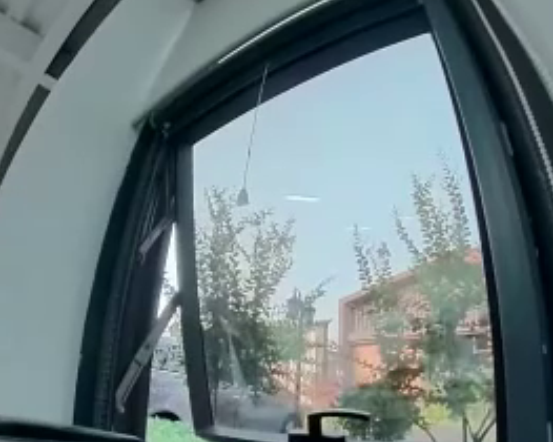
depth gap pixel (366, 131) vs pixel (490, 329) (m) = 0.24
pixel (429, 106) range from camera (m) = 0.53
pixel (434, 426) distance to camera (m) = 0.36
